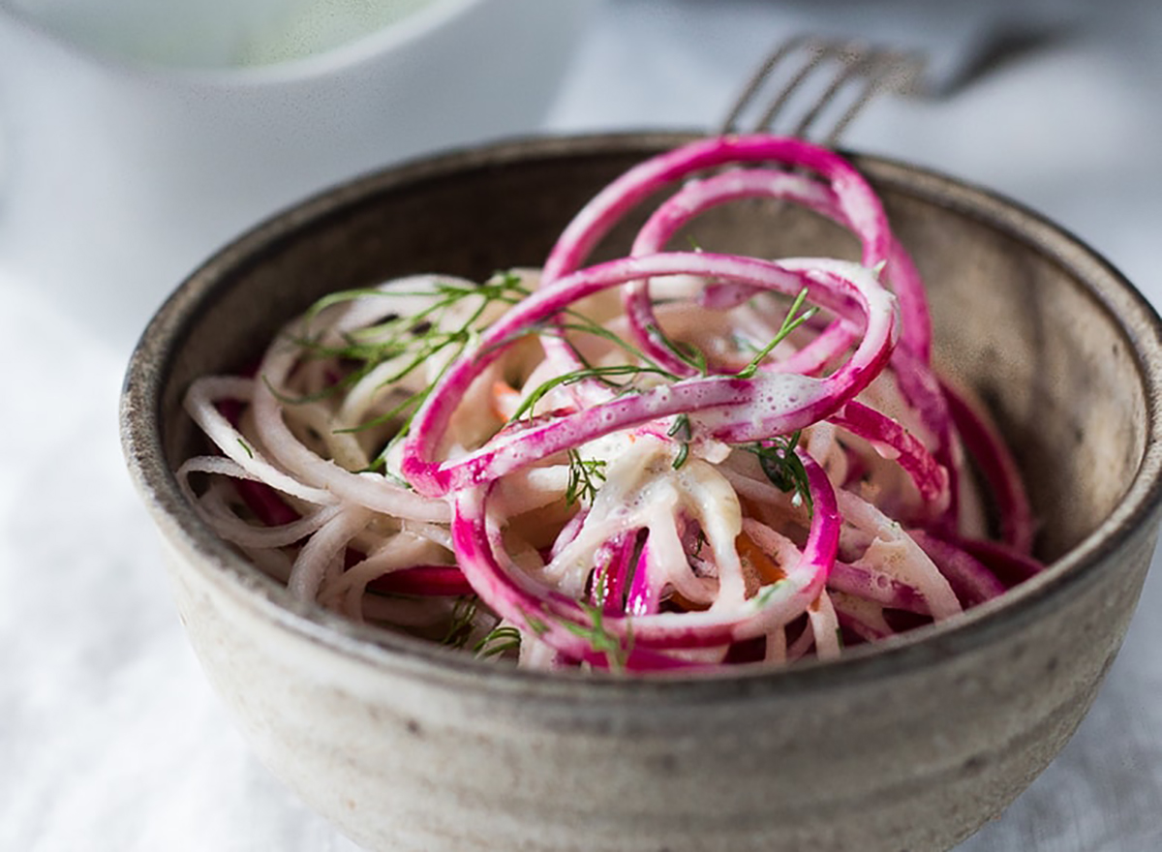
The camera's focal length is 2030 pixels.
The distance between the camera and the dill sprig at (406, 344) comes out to 31 cm.
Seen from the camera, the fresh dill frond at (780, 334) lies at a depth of 28 cm.
